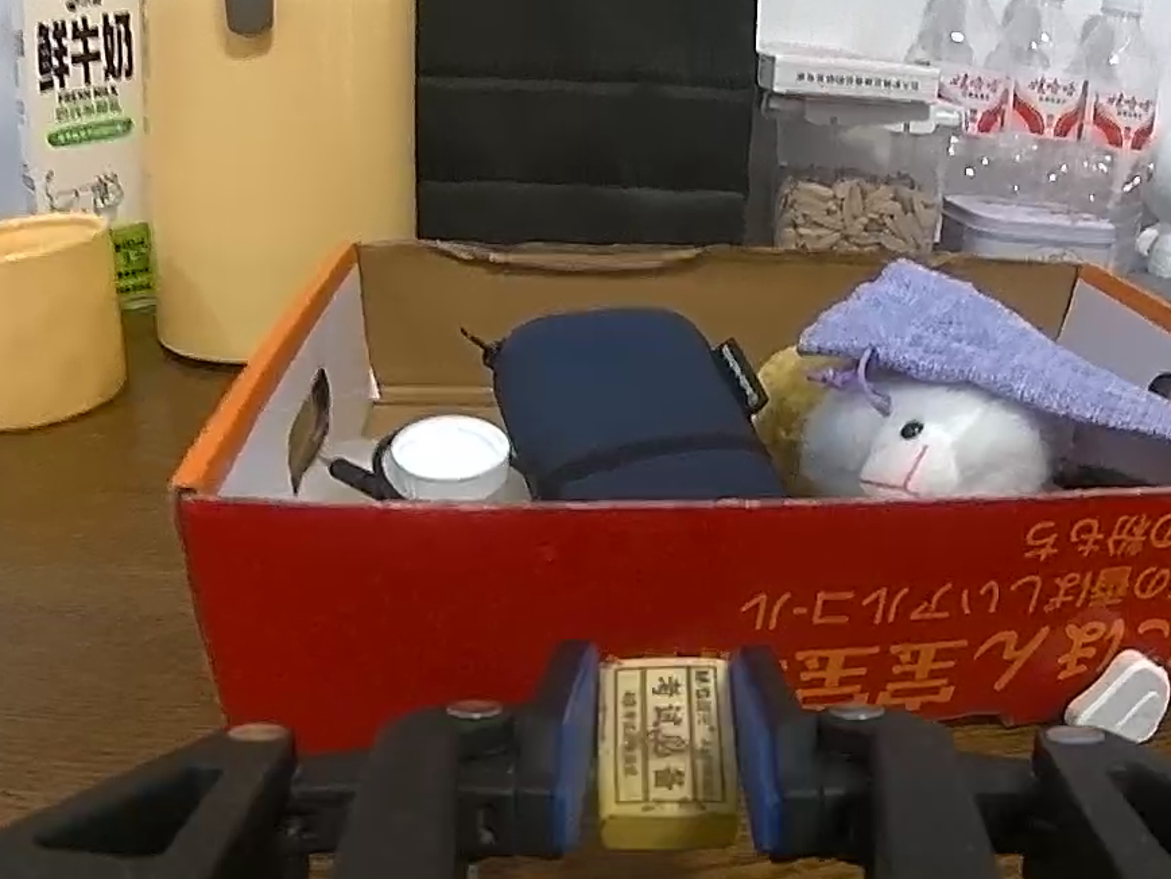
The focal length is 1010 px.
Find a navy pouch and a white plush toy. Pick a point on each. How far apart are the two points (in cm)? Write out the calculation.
Navy pouch: pixel (628, 402), depth ≈ 27.9 cm
White plush toy: pixel (925, 449), depth ≈ 25.7 cm
Difference across the image ≈ 7.9 cm
Depth difference = 27.9 − 25.7 = 2.2 cm
Distance = √(difference across the image² + depth difference²) = √(7.9² + 2.2²) = 8.2 cm
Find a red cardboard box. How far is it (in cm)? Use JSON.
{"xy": [810, 584], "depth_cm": 20.7}
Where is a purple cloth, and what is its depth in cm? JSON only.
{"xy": [1012, 361], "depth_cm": 26.5}
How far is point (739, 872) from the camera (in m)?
0.194
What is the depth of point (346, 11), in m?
0.411
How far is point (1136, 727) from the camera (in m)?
0.229
